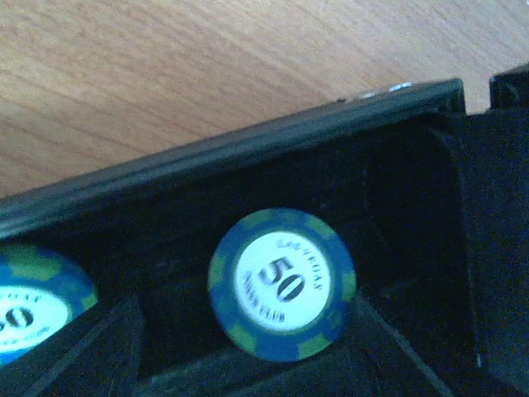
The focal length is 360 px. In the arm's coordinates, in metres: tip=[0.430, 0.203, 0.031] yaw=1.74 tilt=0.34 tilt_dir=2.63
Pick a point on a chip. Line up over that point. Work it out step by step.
Chip: pixel (282, 277)
Spot straight below the gripper: (244, 304)
Gap right in the image ≈ 0.010 m
Gap up in the image ≈ 0.007 m
Image right, in the arm's axes = (cos(yaw), sin(yaw)) = (cos(1.74), sin(1.74)) = (-0.168, 0.986)
Image up, in the arm's axes = (-sin(yaw), cos(yaw)) = (-0.986, -0.168)
Move = gap right × image right + gap up × image up = 0.010 × (-0.168, 0.986) + 0.007 × (-0.986, -0.168) = (-0.009, 0.009) m
Target = tip + move = (0.430, 0.203) + (-0.009, 0.009) = (0.421, 0.212) m
Length of the move = √((-0.009)² + 0.009²) = 0.013 m
Lined up already (within 0.02 m)? 0.013 < 0.02, so yes
